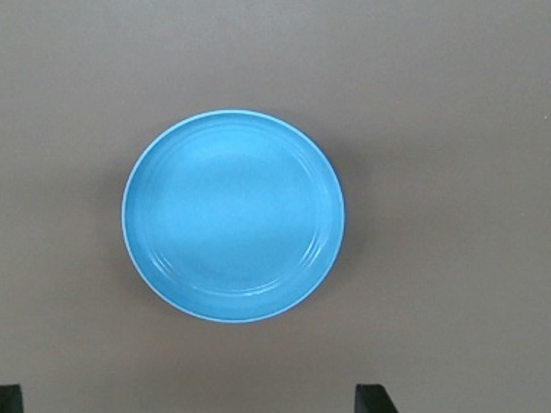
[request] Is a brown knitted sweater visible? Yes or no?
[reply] No
